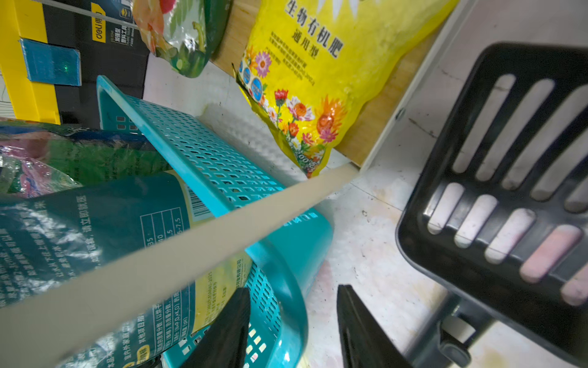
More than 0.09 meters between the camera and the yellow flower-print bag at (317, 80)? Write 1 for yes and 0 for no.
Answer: 1
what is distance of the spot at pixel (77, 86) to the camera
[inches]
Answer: 14.2
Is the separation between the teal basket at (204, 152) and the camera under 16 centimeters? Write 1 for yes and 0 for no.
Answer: 0
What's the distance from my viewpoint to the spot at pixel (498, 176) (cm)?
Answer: 11.4
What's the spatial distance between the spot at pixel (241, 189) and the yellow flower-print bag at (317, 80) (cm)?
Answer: 9.4
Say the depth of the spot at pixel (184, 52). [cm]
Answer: 16.8
